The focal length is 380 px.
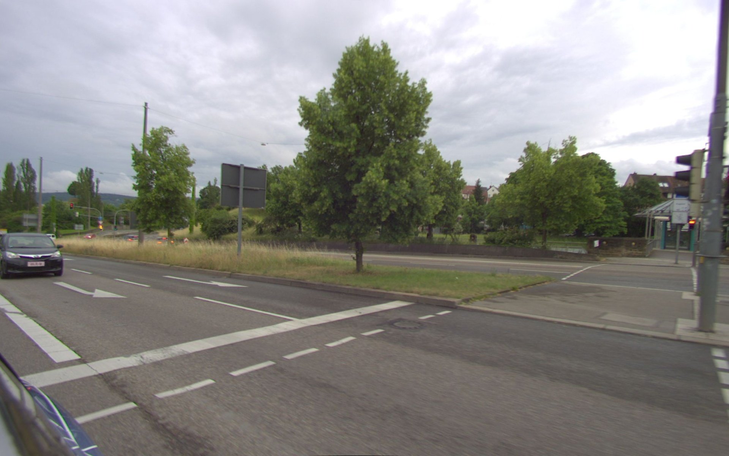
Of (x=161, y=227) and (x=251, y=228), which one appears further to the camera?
(x=251, y=228)

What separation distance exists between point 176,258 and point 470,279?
14164mm

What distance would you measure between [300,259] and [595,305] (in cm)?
1266

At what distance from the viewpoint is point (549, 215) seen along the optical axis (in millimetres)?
28608

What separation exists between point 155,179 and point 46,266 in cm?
1142

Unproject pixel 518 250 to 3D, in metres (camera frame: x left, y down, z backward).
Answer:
(-12.29, 1.77, -29.07)

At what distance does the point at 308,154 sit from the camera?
514 inches

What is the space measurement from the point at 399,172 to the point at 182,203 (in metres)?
17.4

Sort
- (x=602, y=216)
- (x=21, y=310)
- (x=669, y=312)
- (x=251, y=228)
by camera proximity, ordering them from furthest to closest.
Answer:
(x=251, y=228), (x=602, y=216), (x=669, y=312), (x=21, y=310)

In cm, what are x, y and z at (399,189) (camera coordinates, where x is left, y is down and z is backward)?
(-127, -114, -1179)

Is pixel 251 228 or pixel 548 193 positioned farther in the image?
pixel 251 228

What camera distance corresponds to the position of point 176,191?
23.6m

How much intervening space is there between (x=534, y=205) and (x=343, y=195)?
20.2 meters

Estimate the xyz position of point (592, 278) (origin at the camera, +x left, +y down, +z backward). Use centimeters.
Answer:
(-998, 214, -1615)

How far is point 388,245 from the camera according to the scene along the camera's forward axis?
13599mm

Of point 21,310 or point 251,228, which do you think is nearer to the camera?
point 21,310

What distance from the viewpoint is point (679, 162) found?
6686mm

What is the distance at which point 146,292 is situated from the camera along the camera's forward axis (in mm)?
10452

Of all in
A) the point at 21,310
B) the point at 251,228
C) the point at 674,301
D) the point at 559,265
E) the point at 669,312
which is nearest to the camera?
the point at 21,310

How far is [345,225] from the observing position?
1320 centimetres

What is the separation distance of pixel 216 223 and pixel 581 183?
50982 millimetres

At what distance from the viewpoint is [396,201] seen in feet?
38.5

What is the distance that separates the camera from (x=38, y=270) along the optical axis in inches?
558
